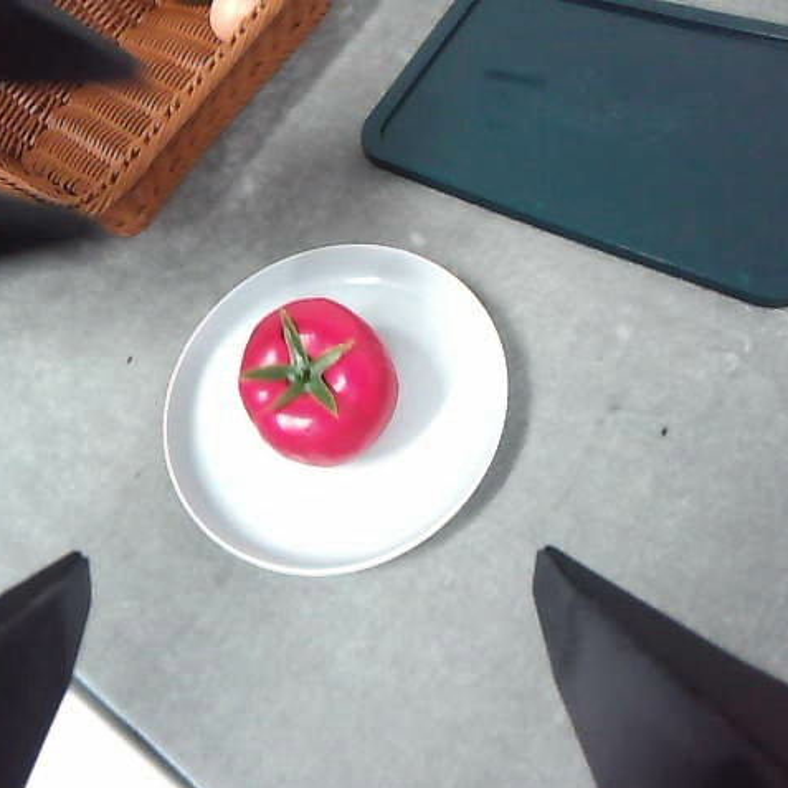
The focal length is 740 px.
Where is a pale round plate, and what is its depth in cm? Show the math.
Location: (448, 415)
Endpoints: (164, 410), (506, 410)
Apparent size = 506 − 164 = 342 px
Real size ≈ 18.4 cm
Depth = focal length × real size ÷ apparent size = 740 × 18.4 ÷ 342 = 39.8 cm
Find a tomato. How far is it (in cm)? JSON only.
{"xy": [316, 384], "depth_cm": 33.7}
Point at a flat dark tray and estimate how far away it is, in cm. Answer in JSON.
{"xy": [615, 134], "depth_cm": 41.7}
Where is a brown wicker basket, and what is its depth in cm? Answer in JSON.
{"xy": [132, 99], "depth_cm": 54.5}
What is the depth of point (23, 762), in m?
0.101
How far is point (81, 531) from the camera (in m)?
0.420
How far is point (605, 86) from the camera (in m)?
0.431
